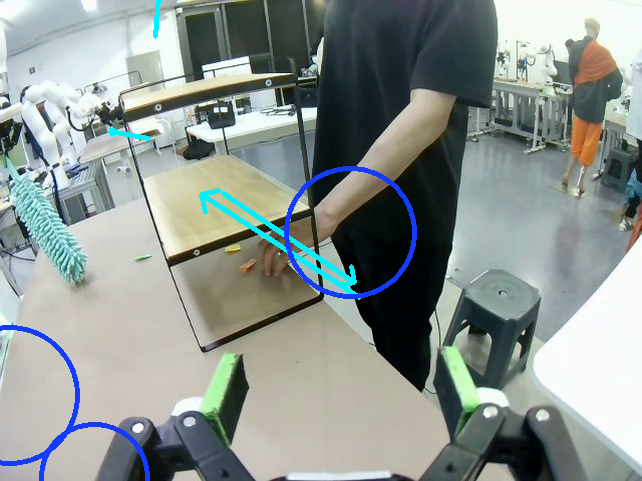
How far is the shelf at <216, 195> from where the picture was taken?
Depth: 57.0 cm.
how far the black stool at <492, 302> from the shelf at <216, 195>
Roughly 96.0 cm.
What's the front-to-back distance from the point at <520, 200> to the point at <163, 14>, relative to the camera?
That's about 215.7 cm.
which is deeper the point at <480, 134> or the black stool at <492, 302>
The more distant is the point at <480, 134>.
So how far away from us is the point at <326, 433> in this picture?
The point at <326, 433> sits about 37.0 cm away.
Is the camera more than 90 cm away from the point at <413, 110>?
no
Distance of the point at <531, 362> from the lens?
That's 122.6 cm.
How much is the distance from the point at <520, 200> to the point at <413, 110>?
Estimated: 249.9 cm.
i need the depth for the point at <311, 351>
48.2 cm from the camera.
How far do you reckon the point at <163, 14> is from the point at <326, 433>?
Roughly 652.4 cm.
